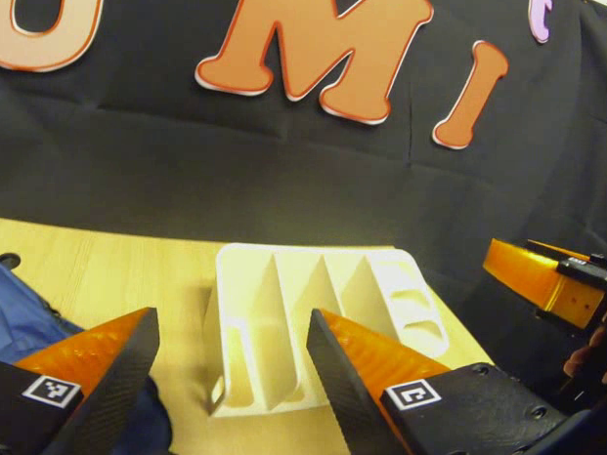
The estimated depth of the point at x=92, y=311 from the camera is 42.4 cm.
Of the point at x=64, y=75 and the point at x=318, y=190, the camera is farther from the point at x=318, y=190.
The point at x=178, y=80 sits 38.4 cm from the camera.
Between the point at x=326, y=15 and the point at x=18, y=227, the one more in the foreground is the point at x=326, y=15.
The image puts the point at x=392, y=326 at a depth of 44.7 cm.
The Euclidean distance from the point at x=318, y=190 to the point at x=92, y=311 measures 50.7 cm.
